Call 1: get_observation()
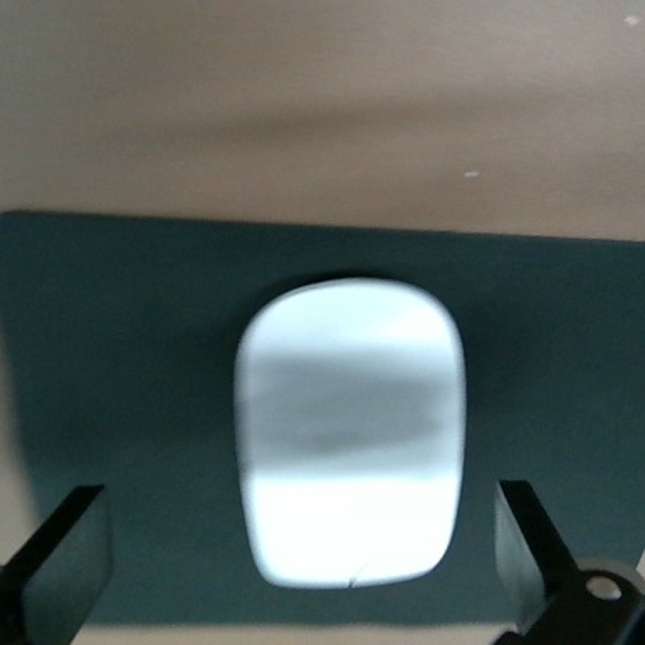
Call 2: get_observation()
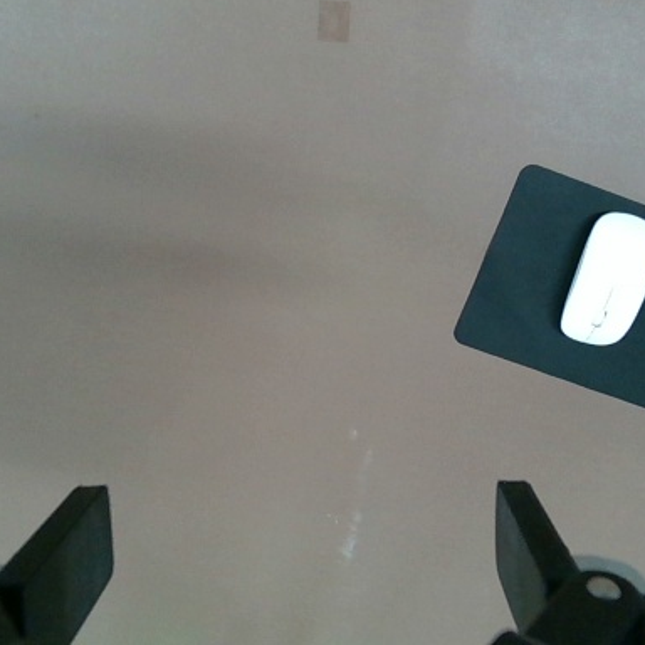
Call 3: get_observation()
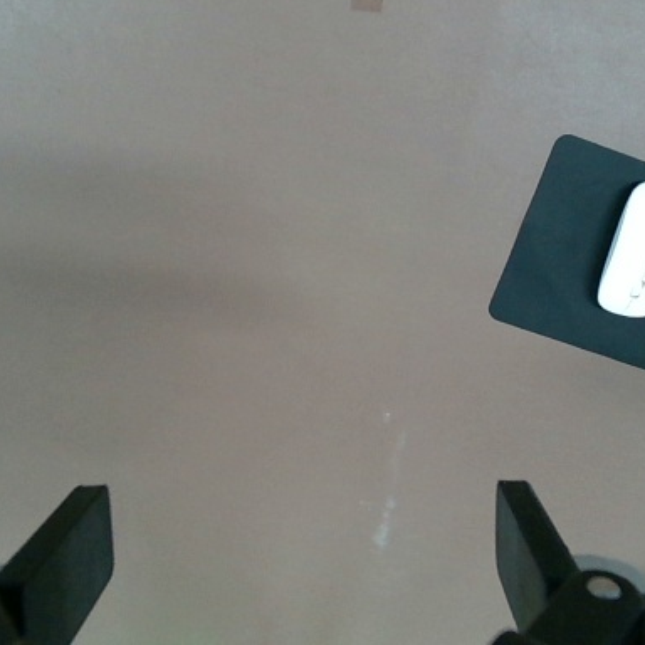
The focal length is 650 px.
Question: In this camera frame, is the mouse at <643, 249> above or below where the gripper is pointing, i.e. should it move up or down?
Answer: For the jaws to point directly at the mouse at <643, 249>, the camera frame direction is up.

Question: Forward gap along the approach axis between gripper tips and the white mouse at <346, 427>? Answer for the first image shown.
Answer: Looking down the gripper's axis, the fingertips are behind the white mouse at <346, 427> by 1.3cm.

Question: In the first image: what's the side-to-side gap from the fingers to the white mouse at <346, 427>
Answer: I need to move sideways to line up with the white mouse at <346, 427>, and the move is 1.0cm right.

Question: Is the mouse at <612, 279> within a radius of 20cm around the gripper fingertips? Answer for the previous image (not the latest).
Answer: No

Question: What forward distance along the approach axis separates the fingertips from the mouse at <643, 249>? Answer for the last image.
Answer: Along where the gripper points, the separation between its tips and the mouse at <643, 249> is 35.6cm.

